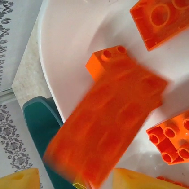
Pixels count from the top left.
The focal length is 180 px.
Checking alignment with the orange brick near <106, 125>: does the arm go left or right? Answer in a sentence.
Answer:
With respect to the fingers, the orange brick near <106, 125> is located on the right.
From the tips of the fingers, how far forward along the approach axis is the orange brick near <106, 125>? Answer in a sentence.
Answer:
The forward offset of the orange brick near <106, 125> from the gripper's fingertips along the gripper's axis is 3.4 cm.
